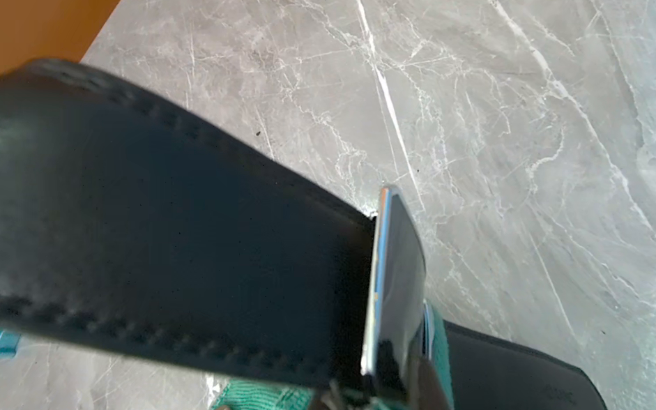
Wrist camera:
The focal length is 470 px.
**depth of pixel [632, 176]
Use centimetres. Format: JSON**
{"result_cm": 30.2}

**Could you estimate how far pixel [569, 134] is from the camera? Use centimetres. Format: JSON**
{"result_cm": 32.6}

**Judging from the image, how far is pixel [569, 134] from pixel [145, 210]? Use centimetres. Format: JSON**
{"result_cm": 32.8}

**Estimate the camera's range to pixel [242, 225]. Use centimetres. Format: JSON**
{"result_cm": 8.4}

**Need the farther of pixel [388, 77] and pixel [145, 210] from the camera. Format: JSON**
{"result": "pixel [388, 77]"}

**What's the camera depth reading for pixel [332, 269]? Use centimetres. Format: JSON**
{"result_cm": 9.2}

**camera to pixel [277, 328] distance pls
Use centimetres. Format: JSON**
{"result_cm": 8.4}

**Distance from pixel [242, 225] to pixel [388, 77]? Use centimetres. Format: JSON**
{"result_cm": 34.8}

